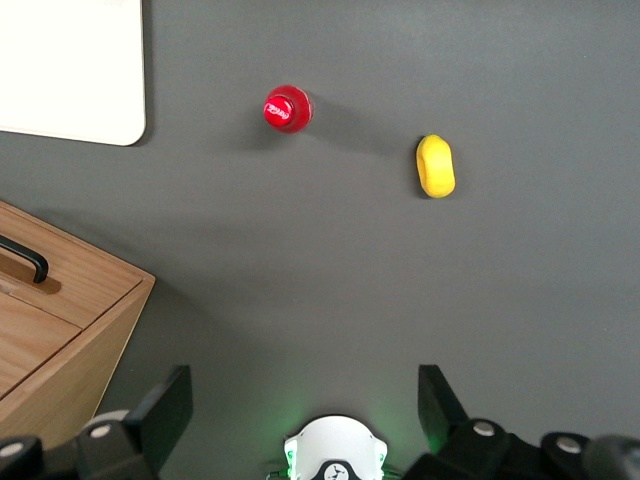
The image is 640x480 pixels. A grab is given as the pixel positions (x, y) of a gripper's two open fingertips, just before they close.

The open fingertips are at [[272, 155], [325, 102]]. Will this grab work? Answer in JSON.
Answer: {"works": false, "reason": "slips"}

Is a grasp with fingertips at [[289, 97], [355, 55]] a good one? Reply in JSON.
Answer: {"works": false, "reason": "finger_hits_object"}

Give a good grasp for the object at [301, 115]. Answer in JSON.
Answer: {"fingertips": [[284, 83], [294, 138]]}

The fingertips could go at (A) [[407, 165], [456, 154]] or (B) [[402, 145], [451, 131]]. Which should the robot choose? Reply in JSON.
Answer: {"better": "A", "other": "slips"}

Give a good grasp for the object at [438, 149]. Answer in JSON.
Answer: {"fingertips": [[410, 170], [454, 161]]}

